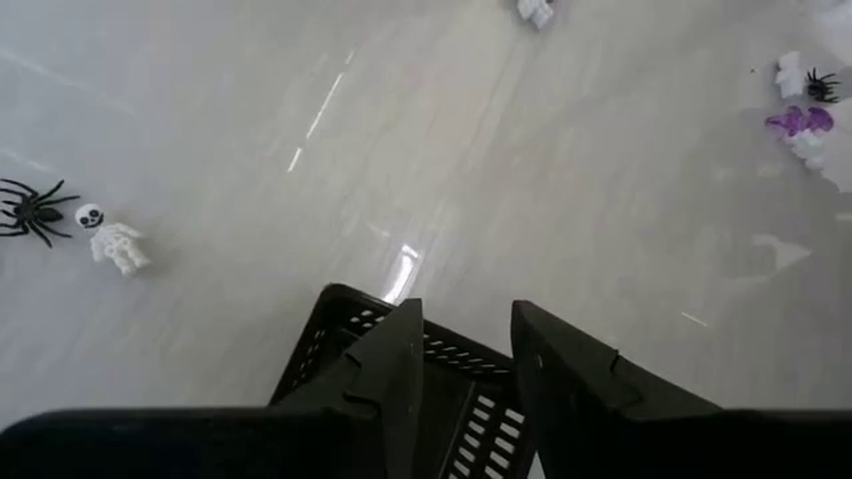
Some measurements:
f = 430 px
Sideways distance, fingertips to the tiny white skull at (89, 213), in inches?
Left 6.2 inches
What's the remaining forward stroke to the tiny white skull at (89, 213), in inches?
3.2 inches
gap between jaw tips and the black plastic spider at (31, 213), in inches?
8.0 inches
